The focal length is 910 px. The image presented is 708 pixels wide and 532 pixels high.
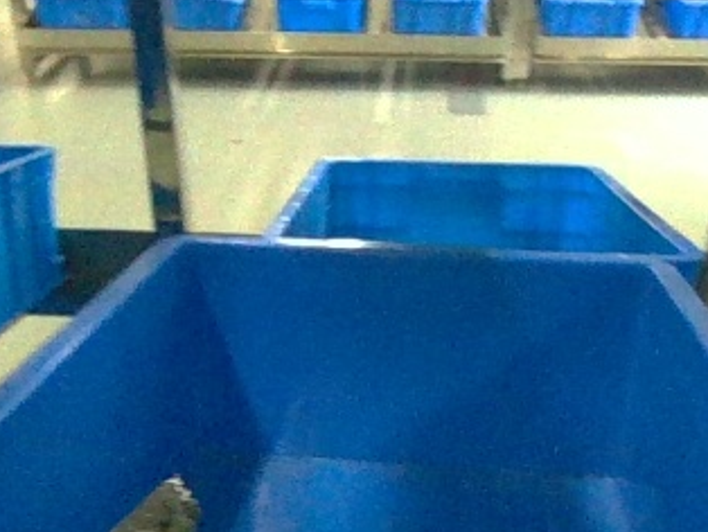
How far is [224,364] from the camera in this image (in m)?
0.665

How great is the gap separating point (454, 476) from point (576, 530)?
0.099m

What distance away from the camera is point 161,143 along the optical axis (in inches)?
39.48

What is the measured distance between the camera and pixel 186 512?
0.326 ft

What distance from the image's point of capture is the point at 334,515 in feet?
2.003

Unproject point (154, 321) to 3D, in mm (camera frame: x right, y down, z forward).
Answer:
(-125, 35, 570)

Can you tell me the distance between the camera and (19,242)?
3.218 feet

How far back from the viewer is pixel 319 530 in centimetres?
59.4

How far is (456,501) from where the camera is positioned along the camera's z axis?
0.626 metres

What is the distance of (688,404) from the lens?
19.34 inches

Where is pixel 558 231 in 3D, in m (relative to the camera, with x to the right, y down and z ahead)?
(0.237, -0.040, 1.047)

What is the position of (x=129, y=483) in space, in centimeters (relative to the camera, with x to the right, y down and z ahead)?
(-13.2, 12.9, 53.2)

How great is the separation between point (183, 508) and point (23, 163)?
948 mm

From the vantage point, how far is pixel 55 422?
16.92 inches
